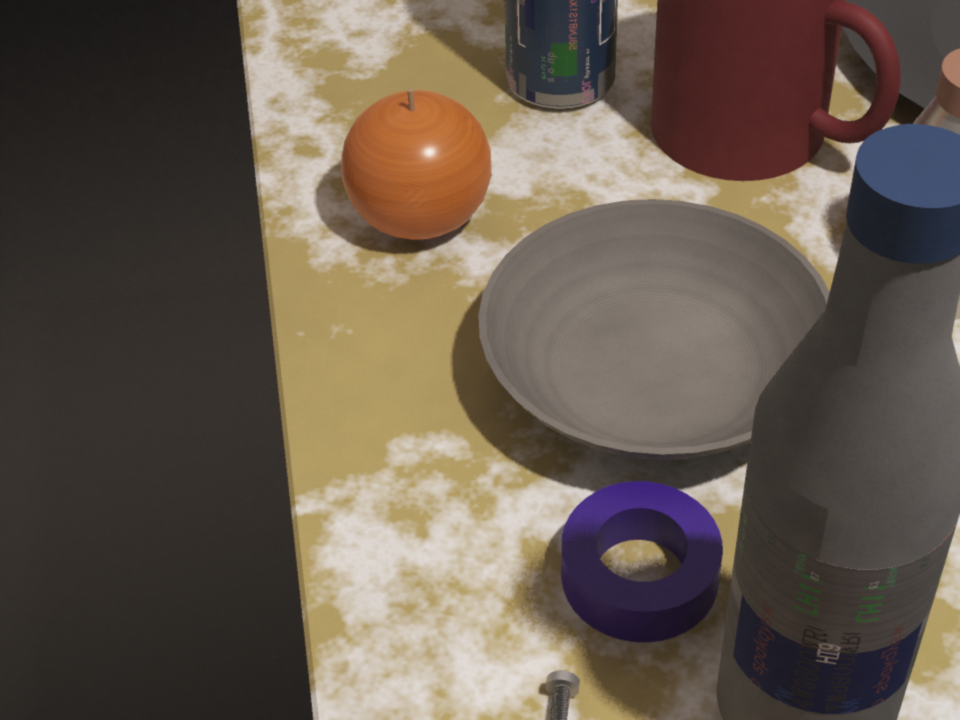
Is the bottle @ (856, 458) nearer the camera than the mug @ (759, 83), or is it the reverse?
The bottle
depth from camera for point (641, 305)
65.2 cm
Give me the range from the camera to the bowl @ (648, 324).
64.5 cm
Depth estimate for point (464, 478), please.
59.8 cm
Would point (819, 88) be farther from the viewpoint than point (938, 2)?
No
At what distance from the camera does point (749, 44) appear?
65.7 cm
